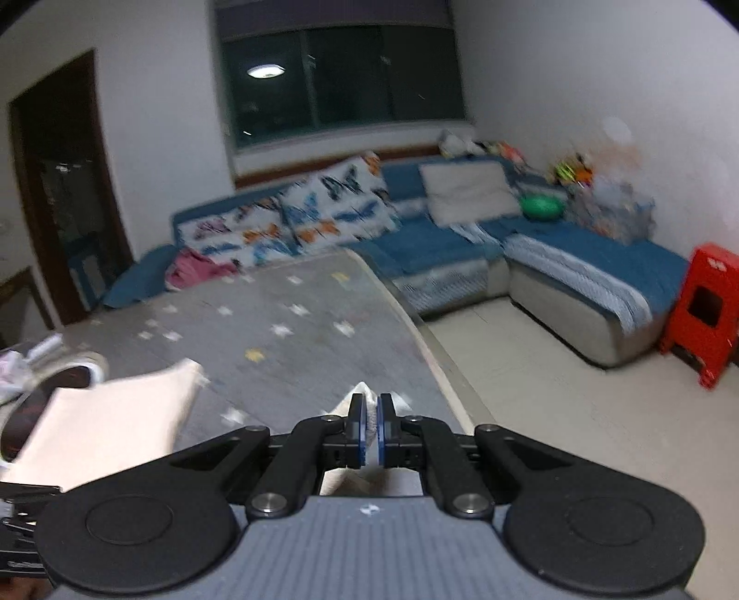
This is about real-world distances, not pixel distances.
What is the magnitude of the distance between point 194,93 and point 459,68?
230.0cm

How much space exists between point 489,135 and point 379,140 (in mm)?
958

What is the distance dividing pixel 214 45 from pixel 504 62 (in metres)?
2.09

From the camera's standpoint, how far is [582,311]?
1155 millimetres

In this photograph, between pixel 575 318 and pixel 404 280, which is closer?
pixel 575 318

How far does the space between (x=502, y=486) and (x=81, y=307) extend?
312.6 centimetres

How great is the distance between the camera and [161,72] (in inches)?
54.52

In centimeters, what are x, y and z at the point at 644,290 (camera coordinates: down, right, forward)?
(-10.5, 100.2, 95.1)

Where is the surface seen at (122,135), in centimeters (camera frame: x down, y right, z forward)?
(-115.1, -154.5, 148.2)

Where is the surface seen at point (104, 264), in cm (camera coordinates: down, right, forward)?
(-59.6, -289.8, 287.6)

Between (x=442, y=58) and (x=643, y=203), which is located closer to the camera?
(x=643, y=203)

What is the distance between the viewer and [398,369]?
338 millimetres

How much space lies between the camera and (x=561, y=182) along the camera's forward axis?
1.73m

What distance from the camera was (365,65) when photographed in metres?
2.29

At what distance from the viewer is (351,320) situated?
0.44 metres

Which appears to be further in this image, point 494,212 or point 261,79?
point 261,79

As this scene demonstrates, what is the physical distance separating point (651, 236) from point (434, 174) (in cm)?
134.8

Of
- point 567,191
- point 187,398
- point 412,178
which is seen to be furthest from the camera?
point 412,178

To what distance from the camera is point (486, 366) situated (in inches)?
51.63

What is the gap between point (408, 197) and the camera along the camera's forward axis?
6.639ft

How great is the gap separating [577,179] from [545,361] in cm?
118.5

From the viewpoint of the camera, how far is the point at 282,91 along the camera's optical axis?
223.3 centimetres

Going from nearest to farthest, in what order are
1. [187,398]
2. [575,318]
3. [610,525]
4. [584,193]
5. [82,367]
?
[610,525] < [187,398] < [82,367] < [575,318] < [584,193]
